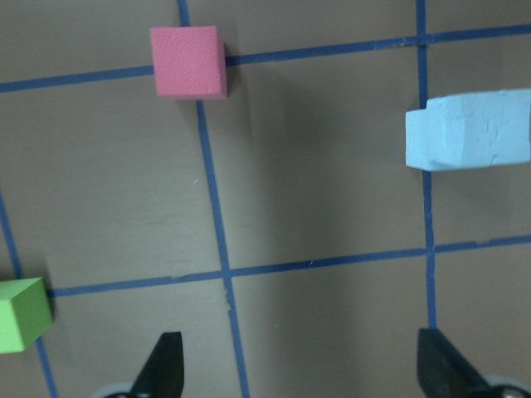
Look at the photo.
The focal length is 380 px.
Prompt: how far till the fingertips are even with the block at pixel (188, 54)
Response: Estimated 8.2 inches.

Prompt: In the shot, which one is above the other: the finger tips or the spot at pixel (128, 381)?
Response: In the shot, the finger tips are above the spot at pixel (128, 381).

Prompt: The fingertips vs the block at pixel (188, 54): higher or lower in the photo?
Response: In the photo, the fingertips appear lower than the block at pixel (188, 54).

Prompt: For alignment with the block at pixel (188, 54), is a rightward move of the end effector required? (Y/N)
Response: N

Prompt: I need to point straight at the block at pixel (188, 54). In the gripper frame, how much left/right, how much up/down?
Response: Shift 3.4 inches to the left and 6.6 inches up.

